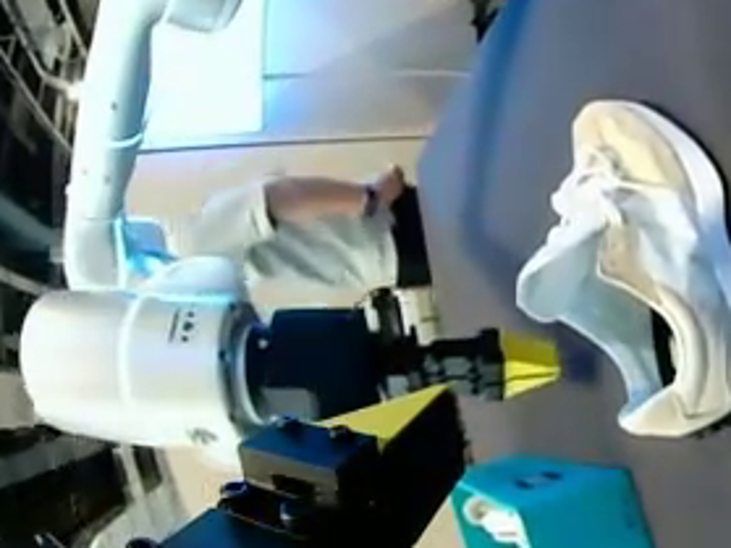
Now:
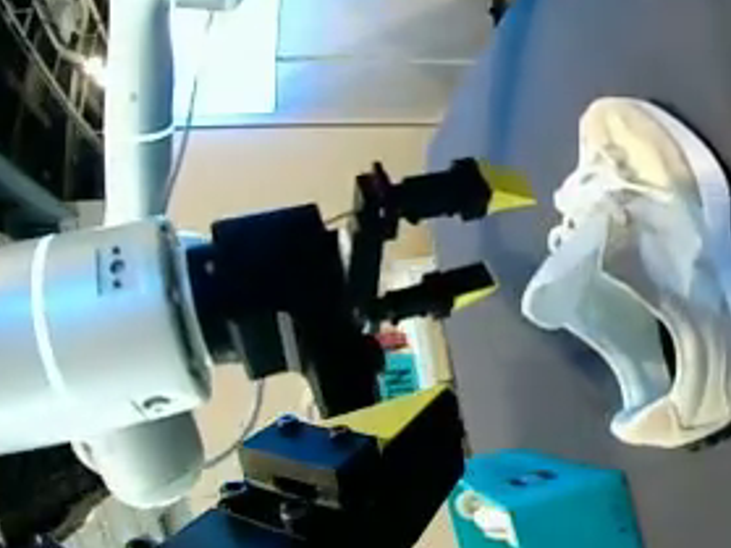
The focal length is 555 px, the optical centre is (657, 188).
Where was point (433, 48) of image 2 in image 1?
[417, 60]
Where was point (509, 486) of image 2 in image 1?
[515, 488]
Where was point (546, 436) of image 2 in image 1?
[550, 437]
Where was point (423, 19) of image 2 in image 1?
[405, 32]
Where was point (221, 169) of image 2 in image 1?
[208, 185]
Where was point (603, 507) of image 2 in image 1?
[611, 505]
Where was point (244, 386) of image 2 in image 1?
hidden
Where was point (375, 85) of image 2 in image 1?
[362, 100]
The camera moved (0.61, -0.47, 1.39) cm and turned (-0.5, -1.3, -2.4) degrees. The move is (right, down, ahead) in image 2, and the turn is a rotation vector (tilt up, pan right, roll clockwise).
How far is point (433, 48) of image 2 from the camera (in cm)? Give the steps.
Same point in image 1: (417, 60)
Lens distortion: too large to triangulate
Depth ≈ 248.8 cm
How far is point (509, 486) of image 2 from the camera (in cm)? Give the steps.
Same point in image 1: (515, 488)
Lens distortion: too large to triangulate
Depth ≈ 56.6 cm
